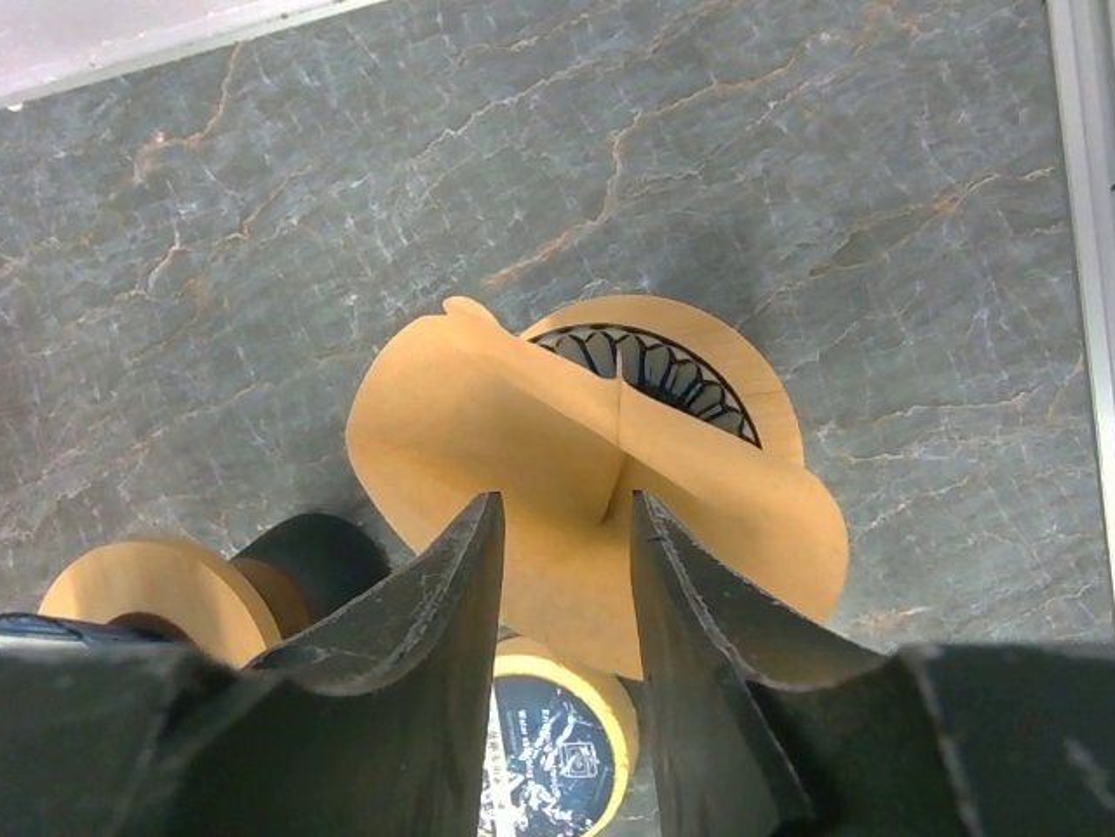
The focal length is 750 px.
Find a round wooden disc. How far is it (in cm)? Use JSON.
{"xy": [164, 579], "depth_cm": 30.6}
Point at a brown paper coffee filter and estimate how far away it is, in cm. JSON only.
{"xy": [483, 417], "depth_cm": 18.5}
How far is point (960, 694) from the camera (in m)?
0.033
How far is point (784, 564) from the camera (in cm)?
17.7
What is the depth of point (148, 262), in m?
0.462
